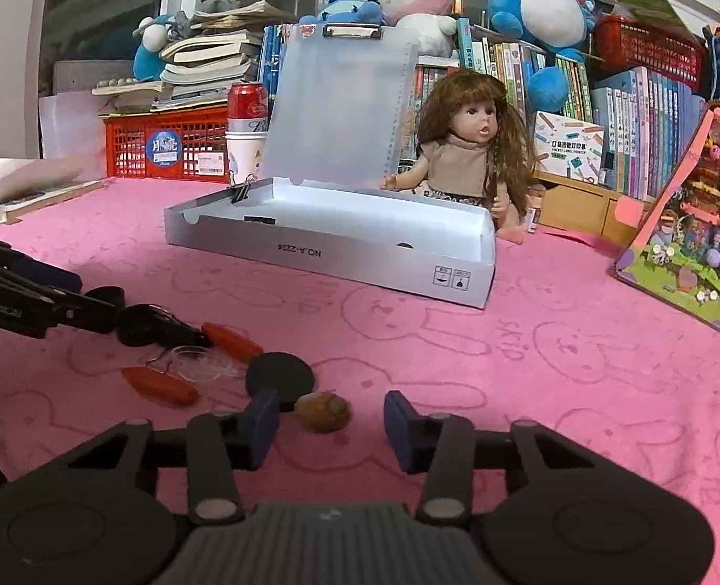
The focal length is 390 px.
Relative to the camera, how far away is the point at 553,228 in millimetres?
553

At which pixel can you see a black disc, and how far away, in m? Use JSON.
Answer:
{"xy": [279, 375], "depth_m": 0.180}

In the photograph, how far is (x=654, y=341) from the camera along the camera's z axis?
26.6 centimetres

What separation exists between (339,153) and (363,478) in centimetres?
51.0

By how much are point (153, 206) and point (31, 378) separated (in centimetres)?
38.7

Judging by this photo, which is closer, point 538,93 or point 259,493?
point 259,493

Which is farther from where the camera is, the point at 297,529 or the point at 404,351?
the point at 404,351

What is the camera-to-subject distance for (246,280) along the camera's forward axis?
0.287m

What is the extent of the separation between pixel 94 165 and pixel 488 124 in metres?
0.792

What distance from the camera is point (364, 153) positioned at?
0.555 m

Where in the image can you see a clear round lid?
[194, 359]

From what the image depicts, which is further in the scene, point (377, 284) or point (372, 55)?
point (372, 55)

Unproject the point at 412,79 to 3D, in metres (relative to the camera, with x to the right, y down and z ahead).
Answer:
(0.084, -0.323, 0.529)

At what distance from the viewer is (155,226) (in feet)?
1.309

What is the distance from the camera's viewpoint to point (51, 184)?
1.737 feet

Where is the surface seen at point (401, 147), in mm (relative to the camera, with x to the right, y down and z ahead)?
(63, -210, 542)

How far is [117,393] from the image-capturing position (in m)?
0.161

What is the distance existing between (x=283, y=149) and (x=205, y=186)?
155 mm

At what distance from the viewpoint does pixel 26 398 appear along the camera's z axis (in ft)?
0.465
